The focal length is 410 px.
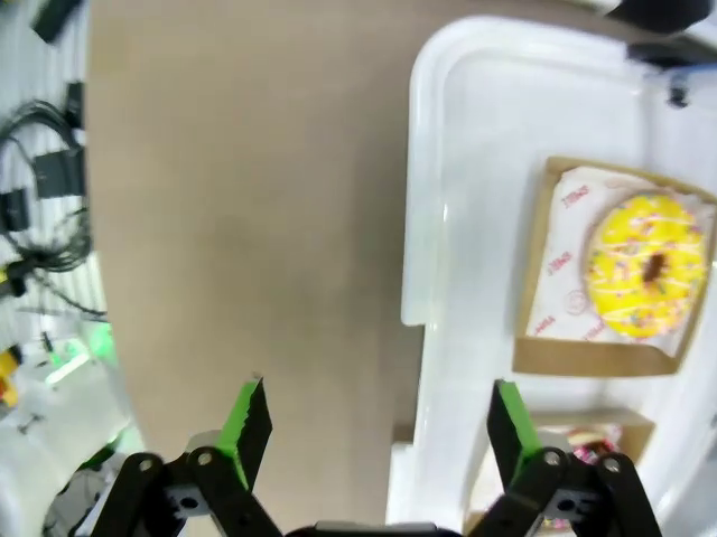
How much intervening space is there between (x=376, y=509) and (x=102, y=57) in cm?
44.1

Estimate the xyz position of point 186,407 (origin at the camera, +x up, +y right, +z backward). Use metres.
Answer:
(-0.113, -0.147, -0.313)

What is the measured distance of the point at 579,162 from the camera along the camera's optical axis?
198 millimetres

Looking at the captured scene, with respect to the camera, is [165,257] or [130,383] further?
[130,383]

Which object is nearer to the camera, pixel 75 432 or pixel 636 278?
pixel 636 278

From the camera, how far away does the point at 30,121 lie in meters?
0.366

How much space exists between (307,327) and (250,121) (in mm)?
142

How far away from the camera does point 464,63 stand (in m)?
0.198

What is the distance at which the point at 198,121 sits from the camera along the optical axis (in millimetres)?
239

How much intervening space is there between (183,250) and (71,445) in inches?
13.47

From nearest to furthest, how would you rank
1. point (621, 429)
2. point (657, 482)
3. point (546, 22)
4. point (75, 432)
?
point (546, 22), point (621, 429), point (657, 482), point (75, 432)

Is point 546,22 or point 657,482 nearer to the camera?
point 546,22

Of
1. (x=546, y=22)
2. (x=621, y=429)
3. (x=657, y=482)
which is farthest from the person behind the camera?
(x=657, y=482)

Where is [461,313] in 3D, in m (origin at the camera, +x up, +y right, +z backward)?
(-0.024, 0.065, -0.254)

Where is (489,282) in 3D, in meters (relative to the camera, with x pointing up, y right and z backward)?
(-0.004, 0.081, -0.246)

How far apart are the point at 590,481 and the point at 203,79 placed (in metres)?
0.282

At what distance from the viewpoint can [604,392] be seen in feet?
0.856

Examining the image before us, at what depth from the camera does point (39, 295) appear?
17.97 inches

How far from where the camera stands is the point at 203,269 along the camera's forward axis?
27.1 cm

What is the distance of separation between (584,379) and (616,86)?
20.3cm

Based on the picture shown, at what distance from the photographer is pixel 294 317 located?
27.4 cm

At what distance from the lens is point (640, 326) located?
0.690 ft

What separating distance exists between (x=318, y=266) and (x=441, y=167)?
101 mm
